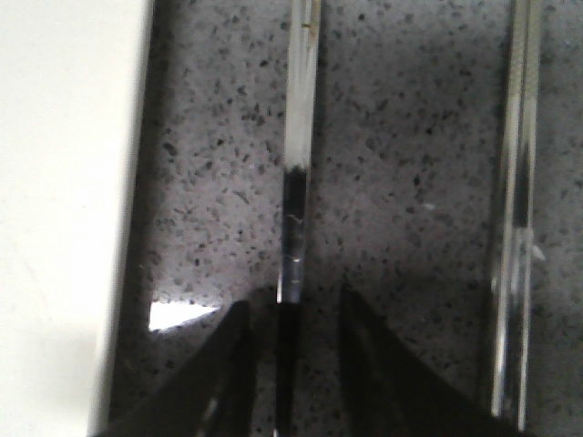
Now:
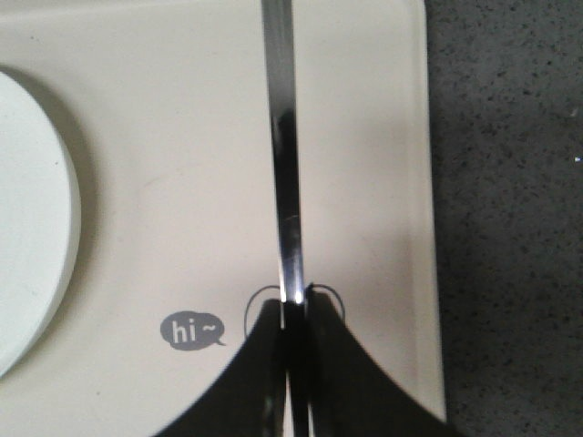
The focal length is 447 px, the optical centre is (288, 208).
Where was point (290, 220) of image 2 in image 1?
moved
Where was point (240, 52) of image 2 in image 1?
out of view
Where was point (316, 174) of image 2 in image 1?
out of view
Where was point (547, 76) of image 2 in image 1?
[352, 40]
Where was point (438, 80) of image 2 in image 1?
[186, 19]
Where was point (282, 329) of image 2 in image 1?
on the gripper
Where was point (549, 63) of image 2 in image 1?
[359, 17]
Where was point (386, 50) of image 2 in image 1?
out of view
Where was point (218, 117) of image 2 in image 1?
out of view
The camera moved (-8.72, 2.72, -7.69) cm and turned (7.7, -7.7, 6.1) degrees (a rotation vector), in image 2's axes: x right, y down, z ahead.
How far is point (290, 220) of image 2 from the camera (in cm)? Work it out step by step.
Match in image 1: it moved, so can't triangulate
Depth by eye ~ 11.4 cm
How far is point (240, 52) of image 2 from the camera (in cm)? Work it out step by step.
Match in image 1: out of view, so can't triangulate
Depth by eye ~ 23.4 cm
